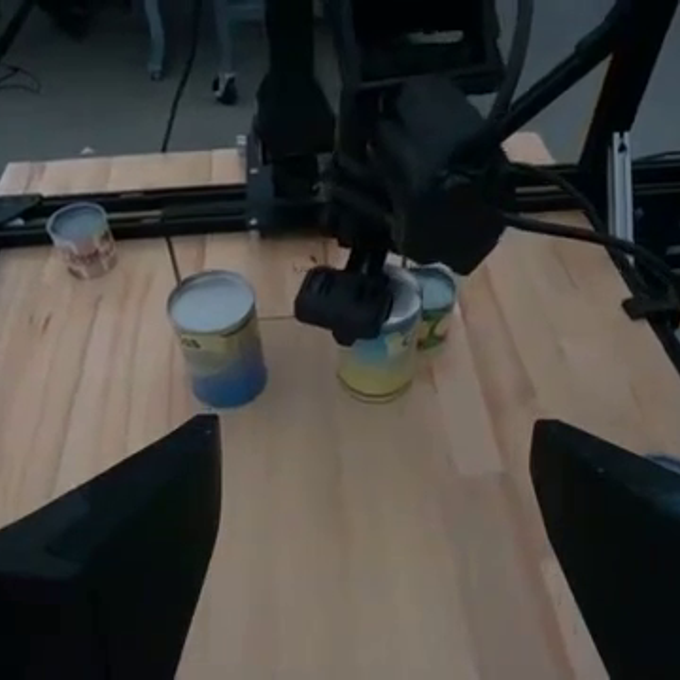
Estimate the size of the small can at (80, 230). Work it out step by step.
Actual size ≈ 8.4 cm
Edges: (68, 207), (102, 274)
Apparent size = √((102 - 68)² + (274 - 207)²) = 75 px
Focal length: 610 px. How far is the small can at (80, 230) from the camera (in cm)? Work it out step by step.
Depth = focal length × actual size / apparent size = 610 × 8.4 / 75 = 68.3 cm
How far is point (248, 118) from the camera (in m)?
2.732
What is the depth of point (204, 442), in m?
0.092
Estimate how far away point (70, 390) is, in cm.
59.8
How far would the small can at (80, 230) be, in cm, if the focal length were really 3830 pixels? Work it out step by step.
Depth = focal length × actual size / apparent size = 3830 × 8.4 / 75 = 429.0 cm
